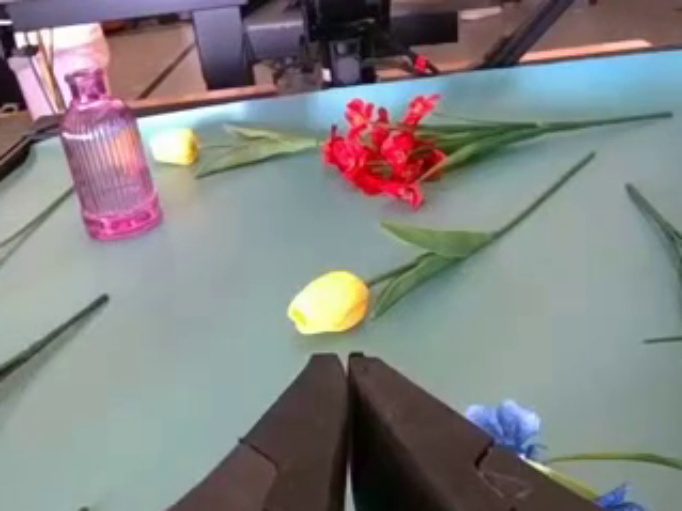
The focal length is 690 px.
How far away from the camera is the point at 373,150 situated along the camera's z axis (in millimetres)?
564

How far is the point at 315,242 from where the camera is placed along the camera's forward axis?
0.497 m

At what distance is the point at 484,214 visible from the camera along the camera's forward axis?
19.91 inches

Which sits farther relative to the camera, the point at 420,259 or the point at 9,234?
the point at 9,234

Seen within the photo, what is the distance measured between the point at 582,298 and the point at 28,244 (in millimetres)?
417

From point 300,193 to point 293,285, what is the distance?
143 mm

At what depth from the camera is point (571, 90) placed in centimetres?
69.5

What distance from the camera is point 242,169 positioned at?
636mm

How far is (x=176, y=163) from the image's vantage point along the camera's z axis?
0.666 metres

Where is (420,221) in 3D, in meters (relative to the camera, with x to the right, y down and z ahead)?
(0.056, -0.025, 0.507)

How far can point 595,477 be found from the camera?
11.45 inches

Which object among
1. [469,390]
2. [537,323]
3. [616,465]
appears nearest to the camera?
[616,465]

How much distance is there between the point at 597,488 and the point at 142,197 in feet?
1.297

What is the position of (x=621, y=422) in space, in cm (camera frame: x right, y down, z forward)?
(12.3, 7.4, 31.6)

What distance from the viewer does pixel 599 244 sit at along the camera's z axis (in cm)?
45.3

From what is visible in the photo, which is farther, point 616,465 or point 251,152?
point 251,152

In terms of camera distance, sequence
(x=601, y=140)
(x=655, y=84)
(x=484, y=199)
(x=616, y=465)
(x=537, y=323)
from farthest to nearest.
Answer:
(x=655, y=84)
(x=601, y=140)
(x=484, y=199)
(x=537, y=323)
(x=616, y=465)

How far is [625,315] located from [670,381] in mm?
55

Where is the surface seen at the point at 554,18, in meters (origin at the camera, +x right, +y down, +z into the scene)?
(0.211, -0.237, 0.710)

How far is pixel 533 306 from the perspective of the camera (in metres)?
0.401

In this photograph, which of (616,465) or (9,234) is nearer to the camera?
(616,465)

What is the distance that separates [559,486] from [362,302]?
0.327m

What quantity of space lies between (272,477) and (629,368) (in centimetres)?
31.9
